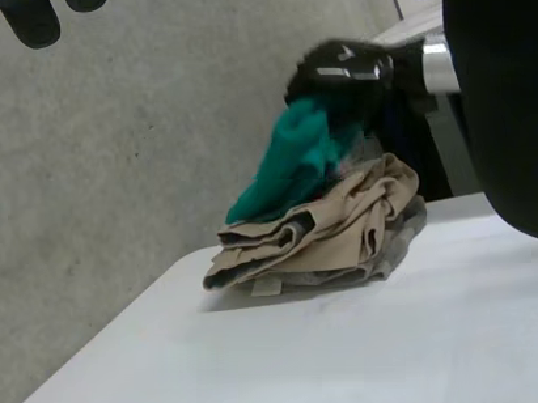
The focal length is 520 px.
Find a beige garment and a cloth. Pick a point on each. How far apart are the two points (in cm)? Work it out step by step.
Beige garment: at (378, 187), depth ≈ 60.6 cm
Cloth: at (306, 151), depth ≈ 58.0 cm
Offset in the image plane ≈ 9.8 cm
Depth offset = 60.6 − 58.0 = 2.6 cm
Straight-line distance = √(offset in the image plane² + depth offset²) = √(9.8² + 2.6²) = 10.1 cm
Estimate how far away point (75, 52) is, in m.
0.88
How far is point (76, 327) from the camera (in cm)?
76.1
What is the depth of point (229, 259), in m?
0.63
